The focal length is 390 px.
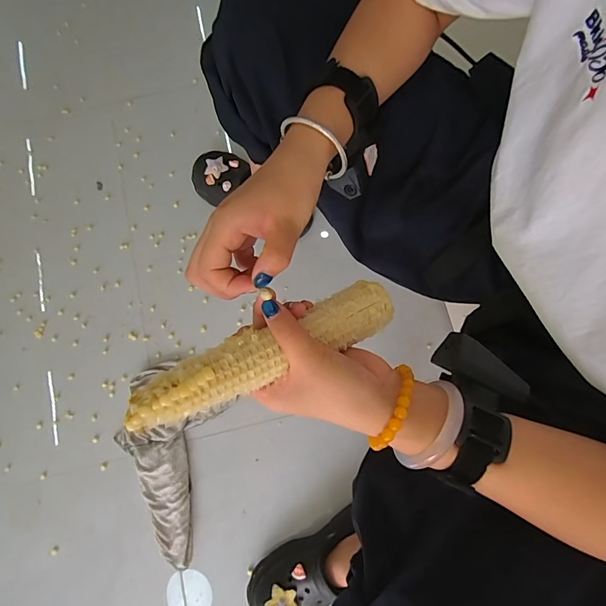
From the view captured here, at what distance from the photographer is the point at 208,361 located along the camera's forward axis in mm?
248

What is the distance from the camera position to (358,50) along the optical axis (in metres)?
0.31

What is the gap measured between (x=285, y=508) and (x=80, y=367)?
0.49 meters

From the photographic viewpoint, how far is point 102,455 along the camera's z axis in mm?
741

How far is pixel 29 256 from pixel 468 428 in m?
0.93

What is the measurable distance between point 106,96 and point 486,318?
98.8cm

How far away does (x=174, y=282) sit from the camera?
0.83 metres

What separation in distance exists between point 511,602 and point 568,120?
0.32m

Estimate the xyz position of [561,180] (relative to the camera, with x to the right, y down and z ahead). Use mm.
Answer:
(193, -91, 288)

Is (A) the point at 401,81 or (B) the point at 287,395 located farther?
(A) the point at 401,81

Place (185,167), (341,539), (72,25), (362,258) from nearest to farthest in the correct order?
1. (362,258)
2. (341,539)
3. (185,167)
4. (72,25)

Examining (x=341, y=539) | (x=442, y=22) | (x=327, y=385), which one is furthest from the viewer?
(x=341, y=539)

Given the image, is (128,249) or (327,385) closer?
(327,385)

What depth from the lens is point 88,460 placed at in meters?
0.74

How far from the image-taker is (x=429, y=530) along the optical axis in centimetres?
28.8

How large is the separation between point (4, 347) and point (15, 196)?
0.35 meters

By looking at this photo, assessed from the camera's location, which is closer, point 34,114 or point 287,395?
point 287,395

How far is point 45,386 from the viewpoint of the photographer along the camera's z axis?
773 millimetres

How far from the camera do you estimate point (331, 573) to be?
0.60 meters

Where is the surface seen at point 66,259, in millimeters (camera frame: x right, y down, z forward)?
(-514, -95, 839)

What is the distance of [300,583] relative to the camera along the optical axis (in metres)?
0.62

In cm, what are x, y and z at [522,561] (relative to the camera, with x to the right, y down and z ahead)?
(14.8, 17.4, 26.0)

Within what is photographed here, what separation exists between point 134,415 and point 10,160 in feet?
3.21
